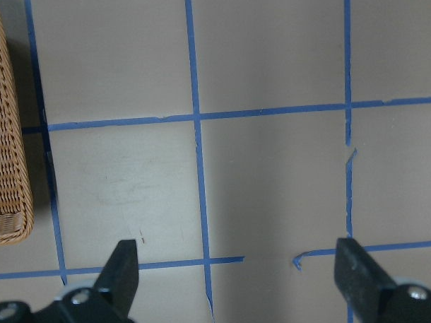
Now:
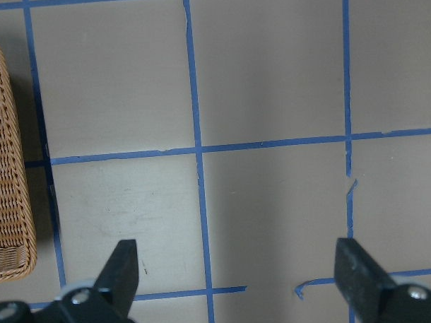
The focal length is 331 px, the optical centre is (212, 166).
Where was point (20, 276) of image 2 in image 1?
[16, 240]
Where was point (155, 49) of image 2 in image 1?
[153, 14]
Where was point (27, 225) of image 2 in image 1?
[23, 188]
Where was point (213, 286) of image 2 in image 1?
[211, 256]
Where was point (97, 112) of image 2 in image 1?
[95, 77]
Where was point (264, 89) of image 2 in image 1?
[264, 55]
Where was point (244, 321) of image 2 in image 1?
[241, 291]
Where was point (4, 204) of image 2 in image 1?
[1, 170]
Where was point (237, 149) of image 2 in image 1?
[235, 116]
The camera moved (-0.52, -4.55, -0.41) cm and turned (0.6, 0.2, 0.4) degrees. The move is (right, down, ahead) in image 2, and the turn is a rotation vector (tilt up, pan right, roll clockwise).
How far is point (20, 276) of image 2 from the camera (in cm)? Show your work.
In image 1: (16, 240)
Lens distortion: small
Without the rotation = (16, 240) rotated by (-0.6, -0.2, -0.4) degrees = (14, 245)
Parallax in y = 245 - 276 = -31 px
Pixels from centre = 245 - 166 = 79 px
Depth = (focal length * move down - pixels from centre * move ahead) / parallax = (331 * (-4.55) - 79 * (-0.41)) / (-31) = (-1506.05 - (-32.39)) / (-31) = -1473.66 / (-31) = 47.5 cm
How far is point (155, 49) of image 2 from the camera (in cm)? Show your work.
In image 1: (153, 14)
Lens distortion: small
Without the rotation = (153, 14) rotated by (-0.6, -0.2, -0.4) degrees = (151, 18)
Parallax in y = 18 - 49 = -31 px
Pixels from centre = 18 - 166 = -148 px
Depth = (focal length * move down - pixels from centre * move ahead) / parallax = (331 * (-4.55) - (-148) * (-0.41)) / (-31) = (-1506.05 - 60.68) / (-31) = -1566.73 / (-31) = 50.5 cm
